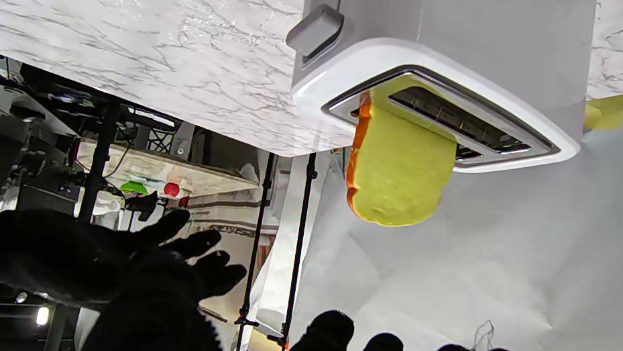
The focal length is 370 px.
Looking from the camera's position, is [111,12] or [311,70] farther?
[111,12]

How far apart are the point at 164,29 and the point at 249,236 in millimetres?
1401

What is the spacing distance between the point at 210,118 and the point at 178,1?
1.424 feet

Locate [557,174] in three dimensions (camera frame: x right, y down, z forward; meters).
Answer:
(0.534, -0.002, 0.745)

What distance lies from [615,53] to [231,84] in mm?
567

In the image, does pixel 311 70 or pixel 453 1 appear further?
pixel 311 70

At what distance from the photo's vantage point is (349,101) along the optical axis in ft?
0.85

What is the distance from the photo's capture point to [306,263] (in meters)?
1.13

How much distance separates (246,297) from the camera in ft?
5.09

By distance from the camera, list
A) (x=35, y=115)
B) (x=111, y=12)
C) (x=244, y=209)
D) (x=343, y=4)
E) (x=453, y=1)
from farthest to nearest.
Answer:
1. (x=244, y=209)
2. (x=35, y=115)
3. (x=111, y=12)
4. (x=343, y=4)
5. (x=453, y=1)

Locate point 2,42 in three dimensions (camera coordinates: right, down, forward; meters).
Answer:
(-0.529, -0.226, 0.697)

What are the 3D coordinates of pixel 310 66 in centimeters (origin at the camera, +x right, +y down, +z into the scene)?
(0.0, -6.9, 23.8)

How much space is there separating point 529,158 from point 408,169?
10.2cm

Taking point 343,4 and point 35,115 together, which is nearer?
point 343,4

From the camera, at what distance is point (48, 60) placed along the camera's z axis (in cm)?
73.5

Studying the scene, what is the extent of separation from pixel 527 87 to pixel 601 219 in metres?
0.68

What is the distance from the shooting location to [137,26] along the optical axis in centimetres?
55.5

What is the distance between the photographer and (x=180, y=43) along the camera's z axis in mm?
581

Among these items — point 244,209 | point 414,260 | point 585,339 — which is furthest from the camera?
point 244,209

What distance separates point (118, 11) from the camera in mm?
527

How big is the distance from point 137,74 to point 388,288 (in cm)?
72.0

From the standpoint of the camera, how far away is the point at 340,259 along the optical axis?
103.6 cm

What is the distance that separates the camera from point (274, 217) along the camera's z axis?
1622 millimetres
